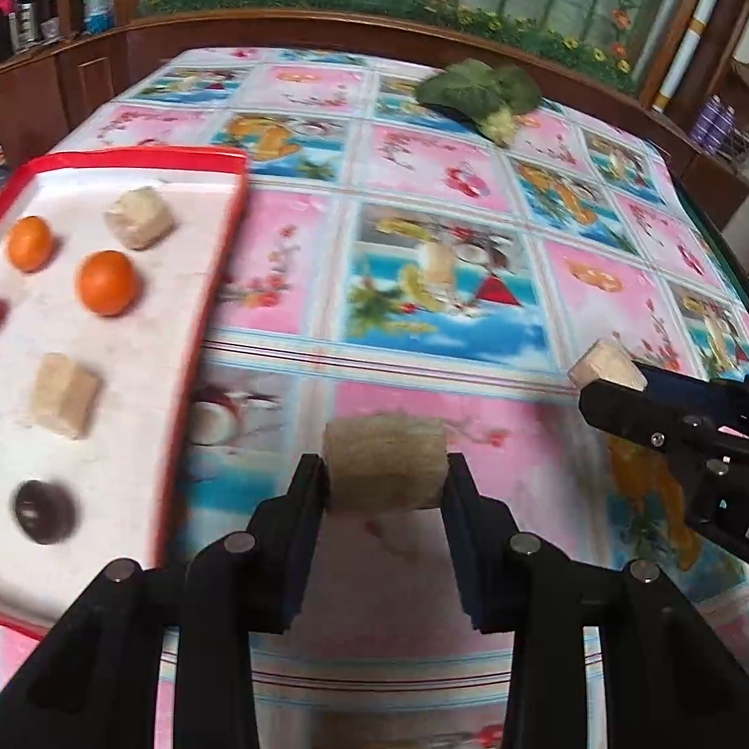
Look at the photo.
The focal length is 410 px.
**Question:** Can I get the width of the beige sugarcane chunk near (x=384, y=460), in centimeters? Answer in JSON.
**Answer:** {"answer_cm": 3.2}

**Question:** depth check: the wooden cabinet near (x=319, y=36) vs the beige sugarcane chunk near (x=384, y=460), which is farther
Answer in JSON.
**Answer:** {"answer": "wooden cabinet"}

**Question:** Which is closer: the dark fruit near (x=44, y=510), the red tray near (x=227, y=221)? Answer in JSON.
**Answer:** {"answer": "dark fruit"}

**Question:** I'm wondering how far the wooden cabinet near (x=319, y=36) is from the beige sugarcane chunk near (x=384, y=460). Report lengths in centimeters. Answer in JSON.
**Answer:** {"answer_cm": 126.5}

